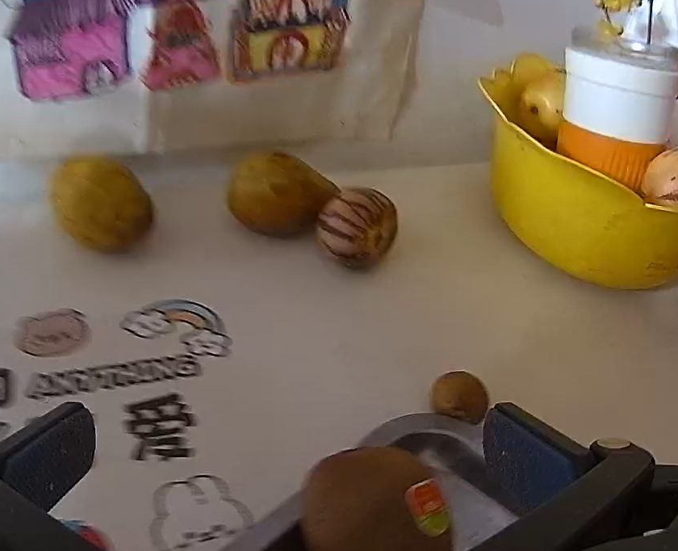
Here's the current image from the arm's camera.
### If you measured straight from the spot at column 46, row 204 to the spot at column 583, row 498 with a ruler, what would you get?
Approx. 39.0 centimetres

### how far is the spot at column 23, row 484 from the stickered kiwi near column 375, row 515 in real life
Approx. 14.3 centimetres

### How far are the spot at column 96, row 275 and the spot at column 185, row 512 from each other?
Approx. 16.1 centimetres

